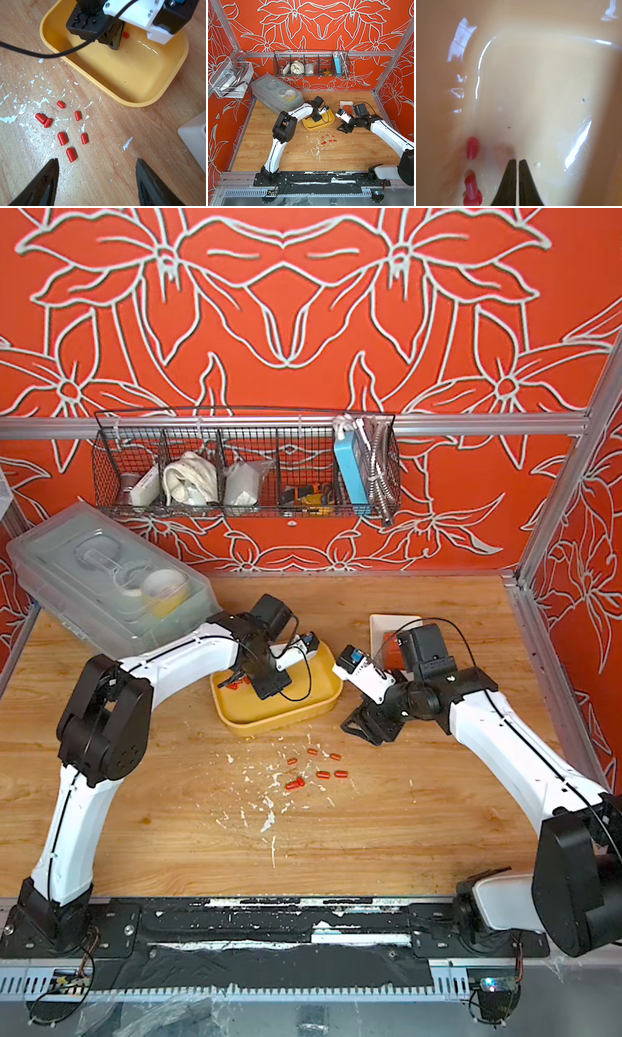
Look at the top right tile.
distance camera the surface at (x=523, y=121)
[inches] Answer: 4 in
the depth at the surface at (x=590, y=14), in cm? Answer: 8 cm
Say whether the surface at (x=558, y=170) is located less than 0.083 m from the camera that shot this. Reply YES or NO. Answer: NO
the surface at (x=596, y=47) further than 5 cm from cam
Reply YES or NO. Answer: YES
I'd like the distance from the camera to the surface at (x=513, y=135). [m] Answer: 0.10 m
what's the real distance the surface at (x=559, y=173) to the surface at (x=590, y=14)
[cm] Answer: 12 cm
